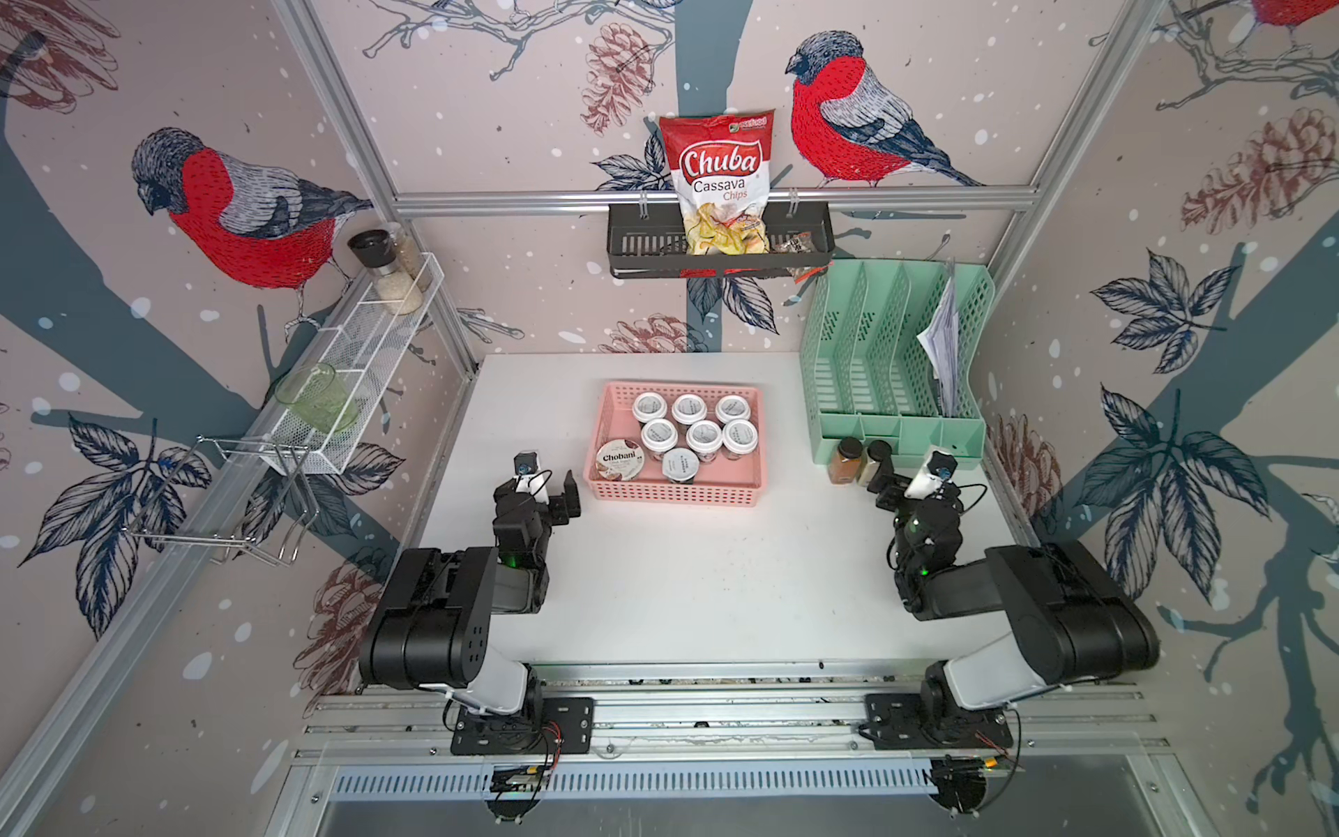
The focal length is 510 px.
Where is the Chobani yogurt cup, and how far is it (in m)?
(620, 460), 0.994 m
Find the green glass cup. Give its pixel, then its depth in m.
(315, 390), 0.703 m
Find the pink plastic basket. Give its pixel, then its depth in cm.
(657, 442), 99.3 cm
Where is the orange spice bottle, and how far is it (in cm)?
(840, 471), 97.7 cm
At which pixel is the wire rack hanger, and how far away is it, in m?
(256, 498), 0.685 m
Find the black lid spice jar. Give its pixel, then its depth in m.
(376, 248), 0.796 m
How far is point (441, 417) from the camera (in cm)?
118.6
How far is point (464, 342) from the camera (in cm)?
121.8
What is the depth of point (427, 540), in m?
0.957
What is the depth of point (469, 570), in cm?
50.0
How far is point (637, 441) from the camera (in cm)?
101.0
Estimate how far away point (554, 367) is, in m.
1.252
